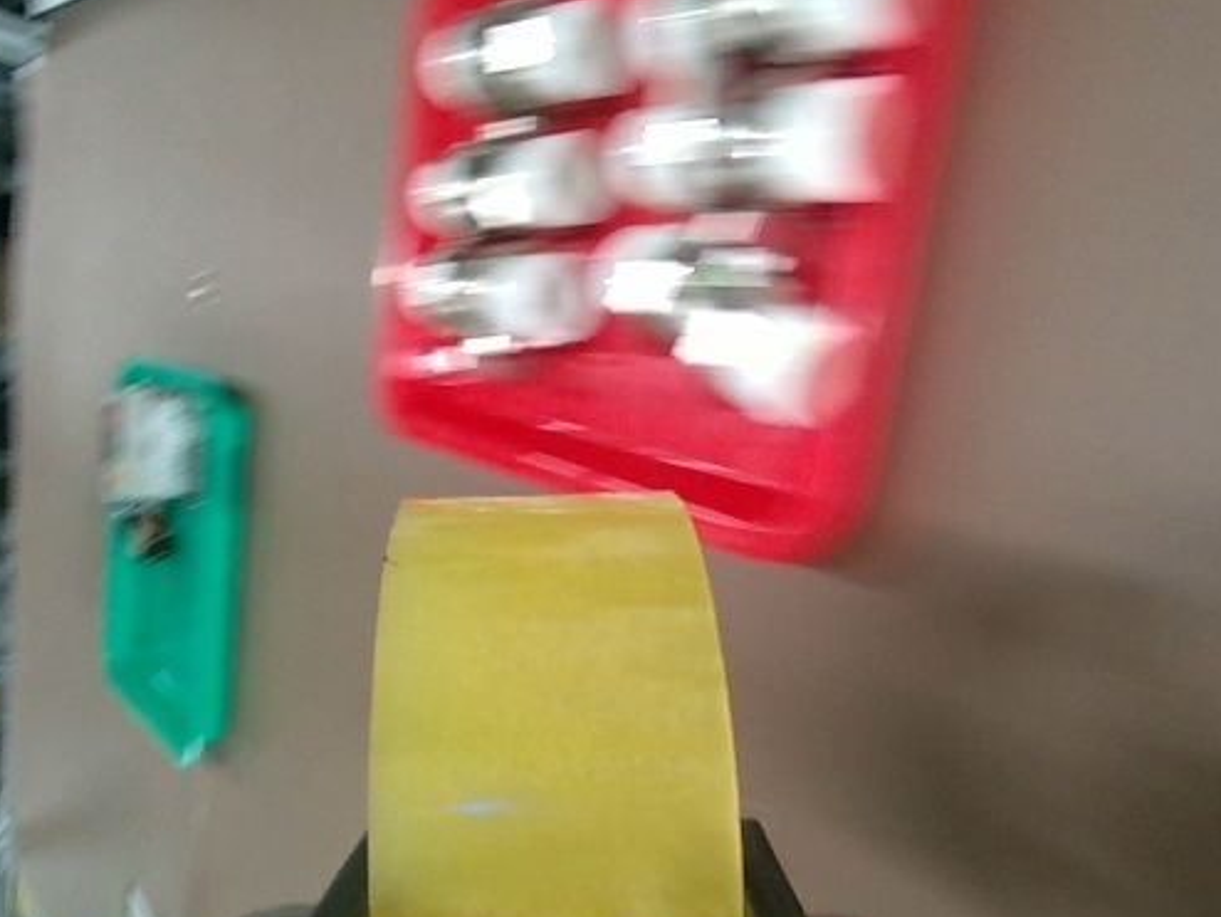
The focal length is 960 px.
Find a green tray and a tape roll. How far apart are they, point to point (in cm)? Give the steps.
Green tray: pixel (171, 611), depth ≈ 89.5 cm
Tape roll: pixel (554, 799), depth ≈ 15.1 cm
Gap in the image plane ≈ 43.0 cm
Depth gap = 89.5 − 15.1 = 74.4 cm
Distance = √(gap in the image plane² + depth gap²) = √(43.0² + 74.4²) = 85.9 cm
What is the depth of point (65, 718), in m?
1.197
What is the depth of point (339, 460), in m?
0.660
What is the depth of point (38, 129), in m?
1.243
